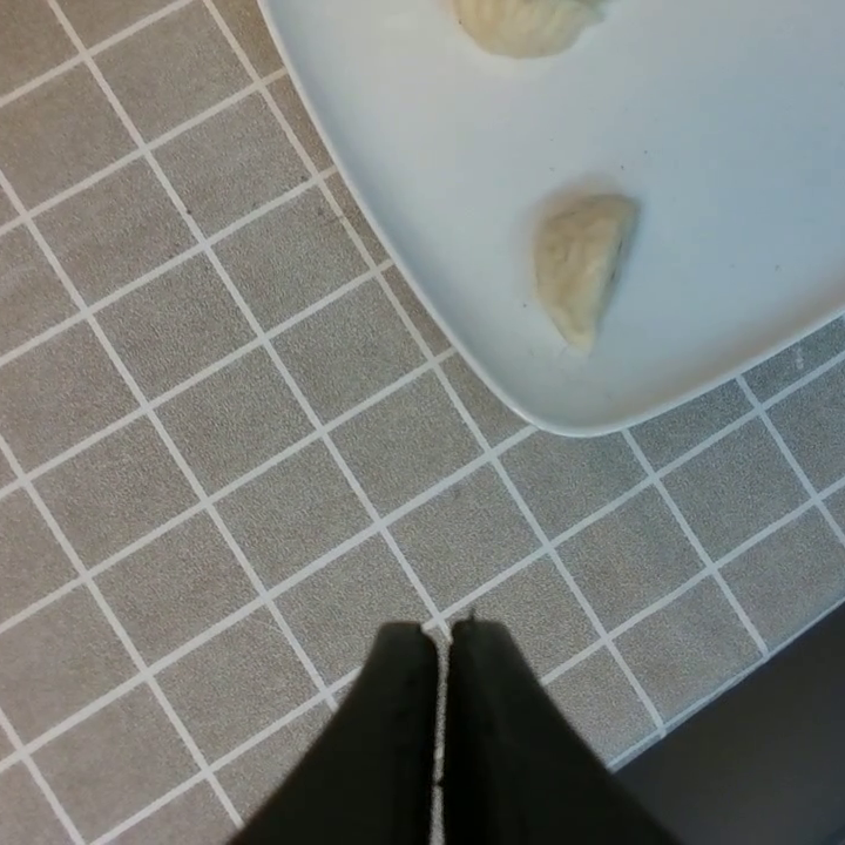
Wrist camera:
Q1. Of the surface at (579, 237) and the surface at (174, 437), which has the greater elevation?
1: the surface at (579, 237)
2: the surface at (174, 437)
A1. 1

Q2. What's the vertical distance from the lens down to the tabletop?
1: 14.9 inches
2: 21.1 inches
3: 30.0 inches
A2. 1

